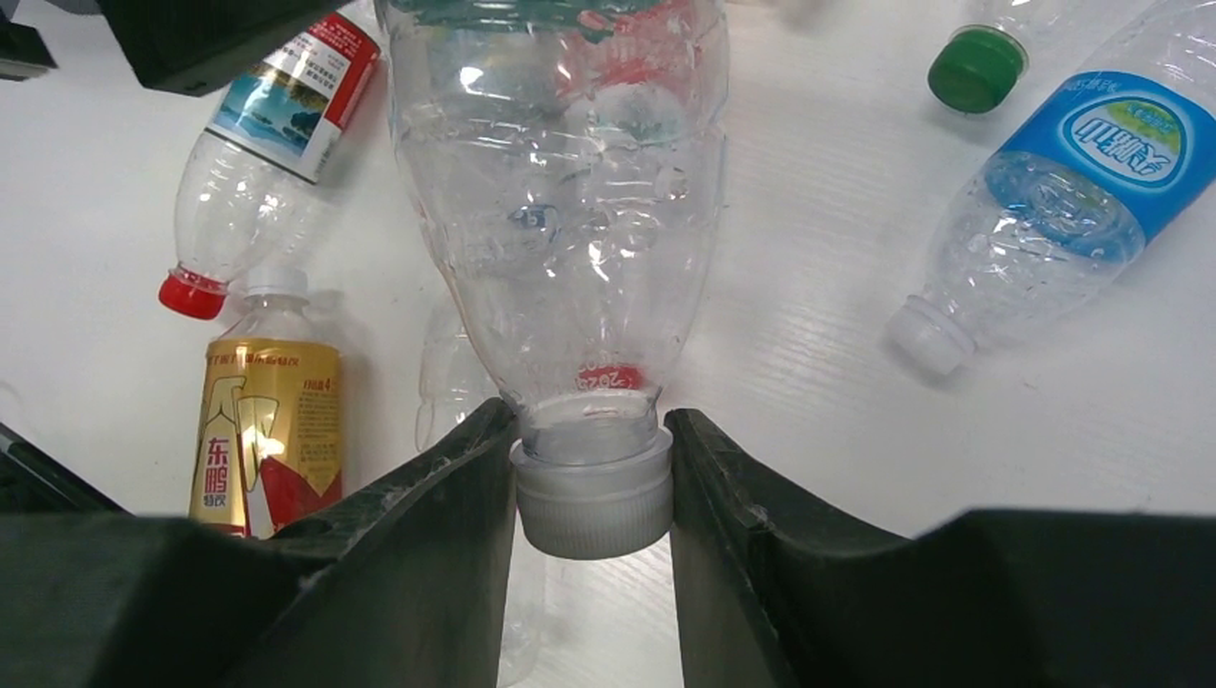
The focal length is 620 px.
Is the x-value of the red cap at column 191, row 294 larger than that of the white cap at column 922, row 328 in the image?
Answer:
no
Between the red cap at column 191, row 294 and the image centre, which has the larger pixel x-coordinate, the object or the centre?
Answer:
the centre
